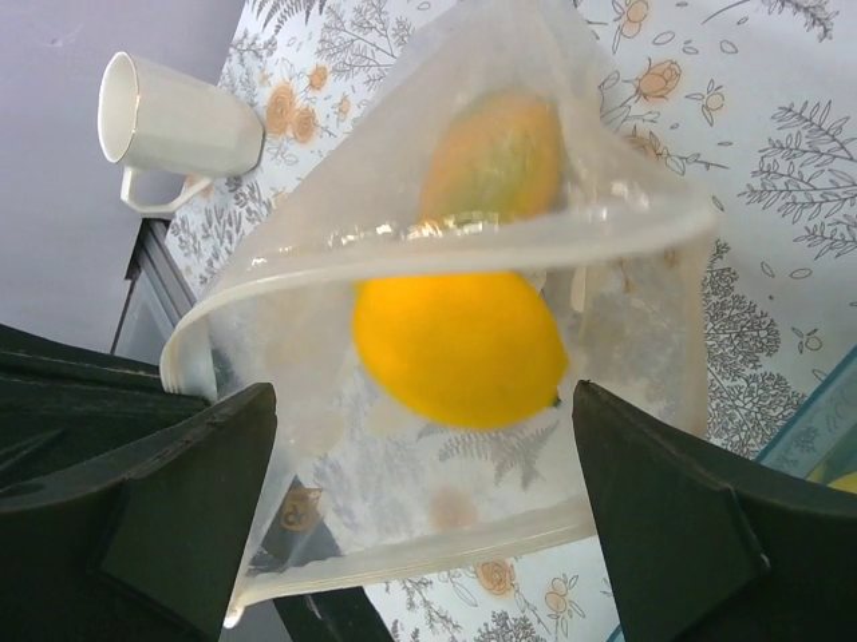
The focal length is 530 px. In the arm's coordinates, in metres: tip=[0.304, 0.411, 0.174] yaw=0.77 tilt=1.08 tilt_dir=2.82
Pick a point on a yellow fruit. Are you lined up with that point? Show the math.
Yellow fruit: pixel (465, 347)
Spot straight below the gripper: (529, 382)
Gap right in the picture ~ -0.015 m
Gap up in the picture ~ 0.013 m
Picture right, in the arm's axes = (cos(yaw), sin(yaw)) = (cos(0.77), sin(0.77)) = (0.718, 0.696)
Picture up, in the arm's axes = (-sin(yaw), cos(yaw)) = (-0.696, 0.718)
Move = gap right * picture right + gap up * picture up = -0.015 * (0.718, 0.696) + 0.013 * (-0.696, 0.718) = (-0.020, -0.001) m
Target = tip + move = (0.304, 0.411) + (-0.020, -0.001) = (0.284, 0.410) m
Length of the move = sqrt((-0.020)**2 + (-0.001)**2) = 0.02002 m
Lined up (within 0.02 m)? 0.02002 >= 0.02, so no
